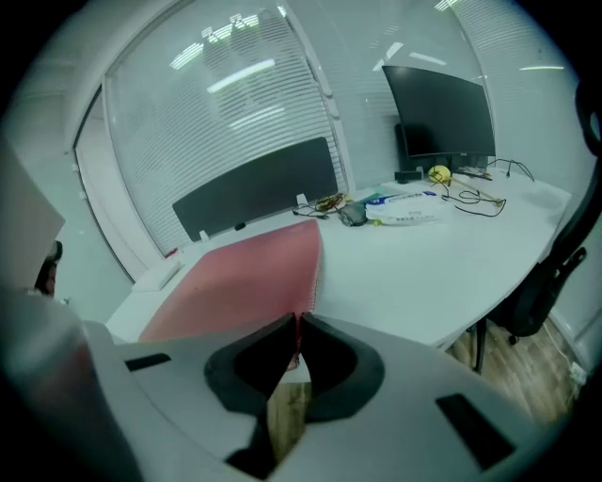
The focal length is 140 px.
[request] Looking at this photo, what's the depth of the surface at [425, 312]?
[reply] 115 mm
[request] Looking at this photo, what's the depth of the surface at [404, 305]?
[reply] 133 mm
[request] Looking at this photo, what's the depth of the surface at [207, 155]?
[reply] 514 mm
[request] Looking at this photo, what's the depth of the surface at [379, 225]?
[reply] 285 mm
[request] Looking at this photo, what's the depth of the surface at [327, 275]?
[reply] 215 mm
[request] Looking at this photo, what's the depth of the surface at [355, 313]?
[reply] 149 mm
